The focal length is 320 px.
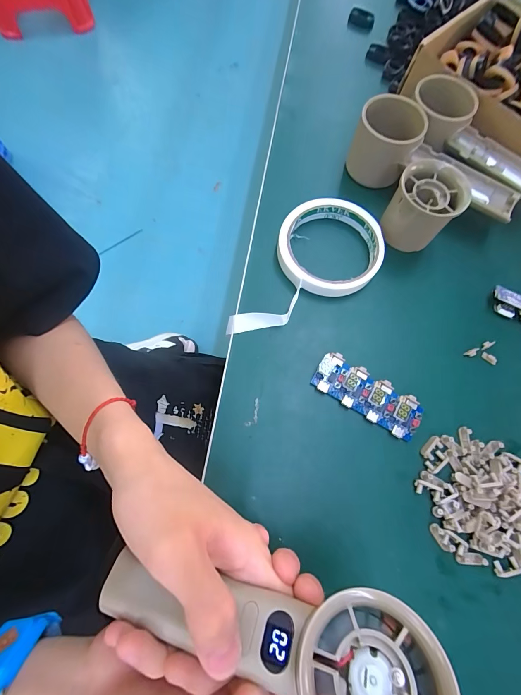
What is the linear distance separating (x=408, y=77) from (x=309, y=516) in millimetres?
435

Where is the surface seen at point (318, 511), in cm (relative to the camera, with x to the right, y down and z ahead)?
(4.2, 11.7, 22.6)

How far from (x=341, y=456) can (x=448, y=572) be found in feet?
0.331

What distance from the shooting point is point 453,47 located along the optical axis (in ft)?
1.102

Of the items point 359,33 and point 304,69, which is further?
point 359,33

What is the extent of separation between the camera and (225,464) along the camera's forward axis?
0.231 m

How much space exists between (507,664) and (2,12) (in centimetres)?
201.2

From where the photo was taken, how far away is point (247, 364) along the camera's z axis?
0.833 ft

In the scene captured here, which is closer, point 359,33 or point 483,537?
point 483,537

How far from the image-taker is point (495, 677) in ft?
0.656

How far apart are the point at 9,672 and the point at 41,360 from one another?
0.648 feet

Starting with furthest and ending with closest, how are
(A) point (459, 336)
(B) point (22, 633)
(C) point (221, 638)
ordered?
(A) point (459, 336) > (B) point (22, 633) > (C) point (221, 638)

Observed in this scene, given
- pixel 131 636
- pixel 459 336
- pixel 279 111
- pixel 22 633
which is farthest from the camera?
pixel 279 111

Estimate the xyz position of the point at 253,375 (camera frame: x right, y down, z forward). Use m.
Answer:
(-0.005, 0.022, 0.252)

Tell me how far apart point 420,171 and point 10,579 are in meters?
0.506

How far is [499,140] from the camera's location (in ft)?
0.994

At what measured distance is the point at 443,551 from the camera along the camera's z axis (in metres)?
0.221

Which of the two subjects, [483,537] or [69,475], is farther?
[69,475]

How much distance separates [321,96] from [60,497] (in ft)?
1.617

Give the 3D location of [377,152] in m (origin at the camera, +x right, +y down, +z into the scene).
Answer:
(0.104, -0.173, 0.280)

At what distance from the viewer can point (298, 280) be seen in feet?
0.876

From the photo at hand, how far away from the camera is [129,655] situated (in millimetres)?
145

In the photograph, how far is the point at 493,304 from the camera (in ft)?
0.931
